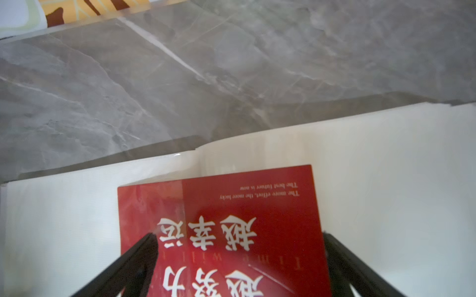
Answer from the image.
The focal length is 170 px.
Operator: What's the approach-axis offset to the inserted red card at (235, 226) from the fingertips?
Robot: 1.1 centimeters
